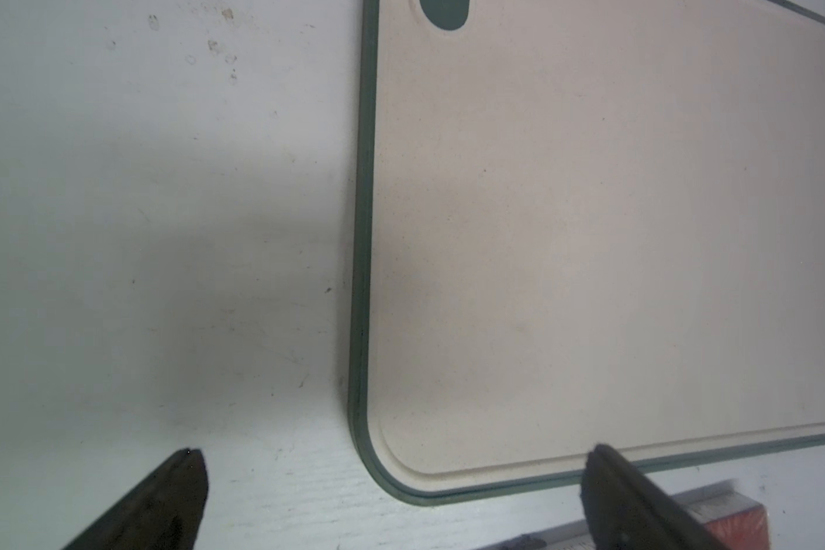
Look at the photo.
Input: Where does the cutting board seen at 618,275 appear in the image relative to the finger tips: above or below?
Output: Above.
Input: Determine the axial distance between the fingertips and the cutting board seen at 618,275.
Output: 11.5 centimeters.
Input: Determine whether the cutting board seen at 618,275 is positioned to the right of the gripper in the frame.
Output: Yep.
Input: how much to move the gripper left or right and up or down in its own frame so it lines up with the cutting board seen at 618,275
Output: Right by 11.7 centimeters and down by 2.0 centimeters.
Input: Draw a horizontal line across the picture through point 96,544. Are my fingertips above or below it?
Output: Above.
